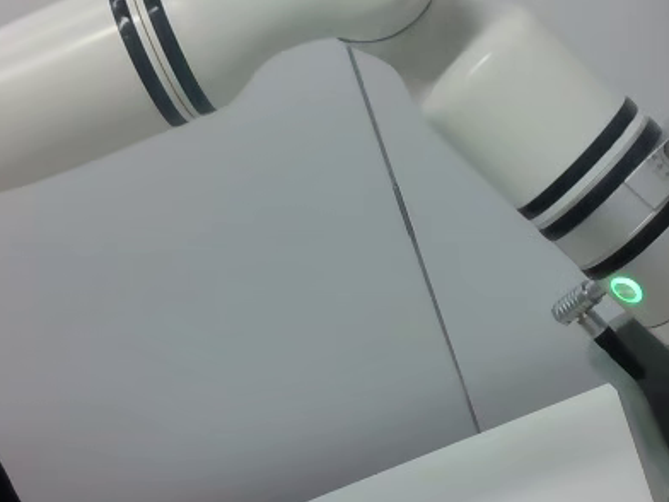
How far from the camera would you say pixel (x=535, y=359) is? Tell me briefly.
About 90.1 centimeters from the camera.

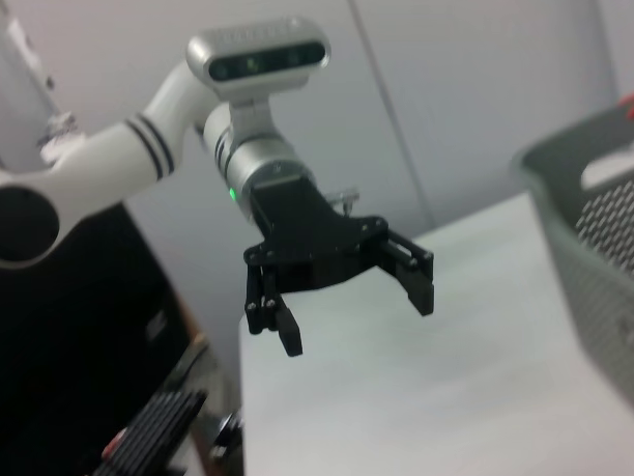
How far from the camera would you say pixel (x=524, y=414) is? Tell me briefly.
About 51.2 centimeters from the camera.

